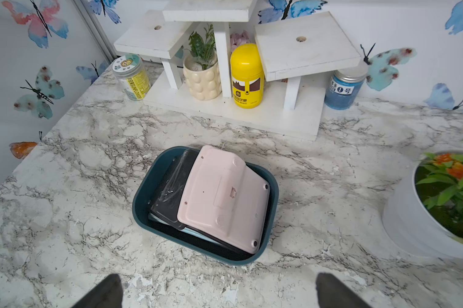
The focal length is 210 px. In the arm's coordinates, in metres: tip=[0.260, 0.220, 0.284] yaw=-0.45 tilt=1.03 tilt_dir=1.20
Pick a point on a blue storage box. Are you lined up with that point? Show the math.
Blue storage box: pixel (140, 203)
Where the gripper would land if lowered straight down: (239, 304)
Error right in the image: about -0.171 m
Error up in the image: about 0.146 m
Image right, in the arm's axes = (cos(yaw), sin(yaw)) = (cos(-0.45), sin(-0.45)) = (0.900, -0.435)
Image up, in the arm's axes = (-sin(yaw), cos(yaw)) = (0.435, 0.900)
Move = error right * image right + error up * image up = -0.171 * (0.900, -0.435) + 0.146 * (0.435, 0.900) = (-0.090, 0.206) m
Goal = tip + move = (0.260, 0.220) + (-0.090, 0.206) = (0.170, 0.426) m
Distance to move = sqrt((-0.090)^2 + 0.206^2) = 0.225 m
Lined up (within 0.02 m)? 0.225 >= 0.02, so no
